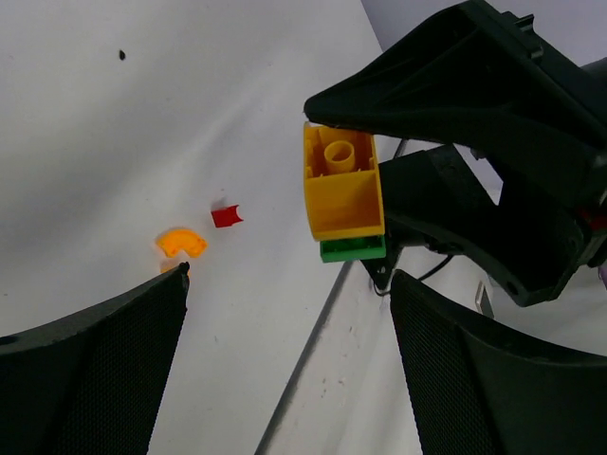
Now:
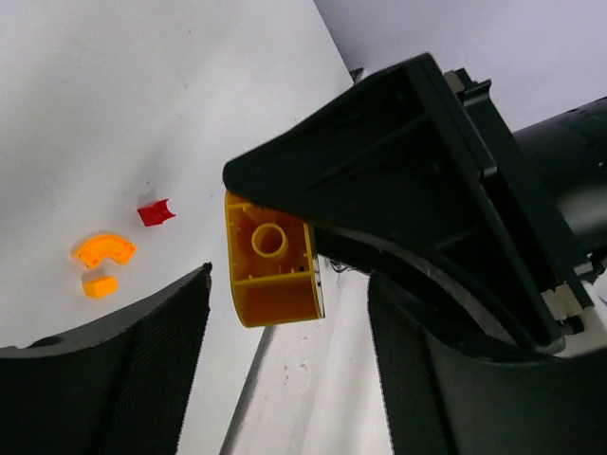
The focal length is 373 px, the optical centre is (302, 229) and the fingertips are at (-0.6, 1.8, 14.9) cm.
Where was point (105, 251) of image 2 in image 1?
[182, 244]
